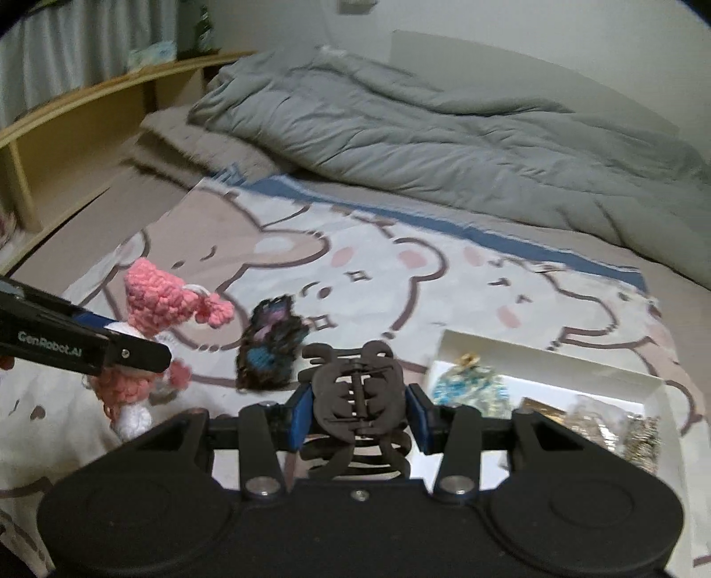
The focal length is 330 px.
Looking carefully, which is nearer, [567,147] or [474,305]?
[474,305]

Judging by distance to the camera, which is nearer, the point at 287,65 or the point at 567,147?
the point at 567,147

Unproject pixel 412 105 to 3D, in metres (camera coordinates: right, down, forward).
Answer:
(0.146, -0.602, 0.840)

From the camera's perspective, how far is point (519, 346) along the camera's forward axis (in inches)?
13.01

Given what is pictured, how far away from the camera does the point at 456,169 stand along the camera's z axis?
0.672m

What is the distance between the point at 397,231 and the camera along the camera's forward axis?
0.552 m

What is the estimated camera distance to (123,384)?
0.499 feet

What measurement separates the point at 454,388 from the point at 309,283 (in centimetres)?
24.5

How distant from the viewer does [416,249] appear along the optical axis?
1.713ft

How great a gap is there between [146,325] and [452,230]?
1.739 ft

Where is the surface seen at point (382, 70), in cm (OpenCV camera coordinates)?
(6.4, -78.9, 88.9)

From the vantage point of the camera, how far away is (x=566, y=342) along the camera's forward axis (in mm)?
399

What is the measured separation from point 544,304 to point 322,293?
0.331m

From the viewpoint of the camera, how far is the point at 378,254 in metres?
0.508

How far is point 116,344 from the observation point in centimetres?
13.0

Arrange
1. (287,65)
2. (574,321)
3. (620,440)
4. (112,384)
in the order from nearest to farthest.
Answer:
(112,384)
(620,440)
(574,321)
(287,65)

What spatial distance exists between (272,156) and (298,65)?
0.358 metres

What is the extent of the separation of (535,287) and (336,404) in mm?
463

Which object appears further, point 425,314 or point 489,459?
point 425,314

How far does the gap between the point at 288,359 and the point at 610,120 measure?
1168 millimetres

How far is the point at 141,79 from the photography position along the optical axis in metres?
0.609

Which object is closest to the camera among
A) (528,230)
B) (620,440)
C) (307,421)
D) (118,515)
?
(118,515)

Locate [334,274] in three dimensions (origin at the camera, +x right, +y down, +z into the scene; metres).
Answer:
(-0.041, -0.048, 0.469)
